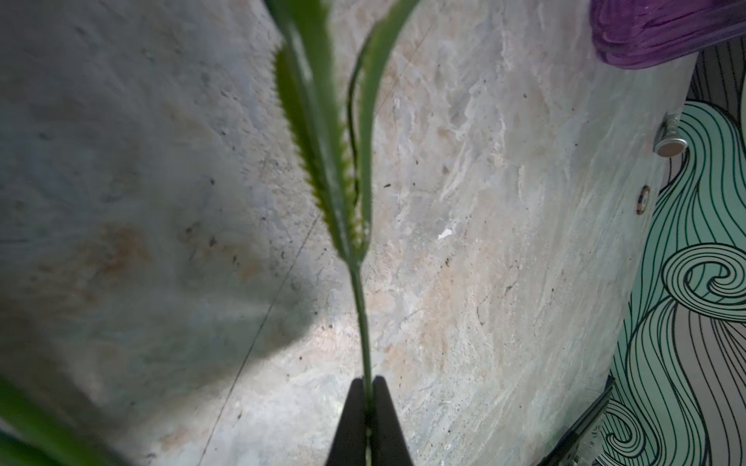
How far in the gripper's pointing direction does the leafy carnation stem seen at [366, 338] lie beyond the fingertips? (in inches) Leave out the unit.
1.0

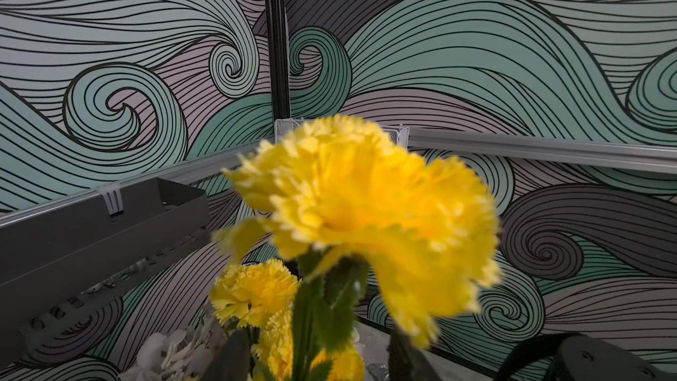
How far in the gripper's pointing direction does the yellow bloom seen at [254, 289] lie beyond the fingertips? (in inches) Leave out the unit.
3.9

